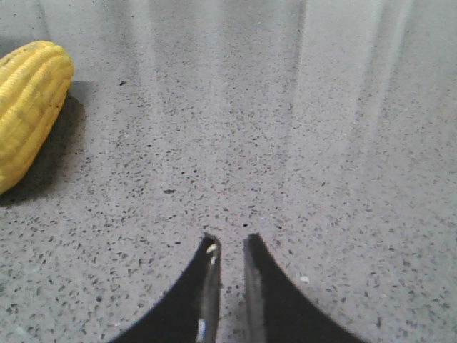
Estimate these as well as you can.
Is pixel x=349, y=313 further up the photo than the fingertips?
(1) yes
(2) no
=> (2) no
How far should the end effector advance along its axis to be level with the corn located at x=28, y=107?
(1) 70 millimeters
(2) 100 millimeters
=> (2) 100 millimeters
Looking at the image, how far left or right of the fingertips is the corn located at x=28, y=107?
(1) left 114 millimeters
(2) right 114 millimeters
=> (1) left 114 millimeters
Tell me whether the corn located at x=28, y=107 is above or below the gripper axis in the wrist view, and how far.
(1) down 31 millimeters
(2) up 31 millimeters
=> (2) up 31 millimeters
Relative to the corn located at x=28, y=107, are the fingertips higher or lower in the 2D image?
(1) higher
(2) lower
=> (2) lower
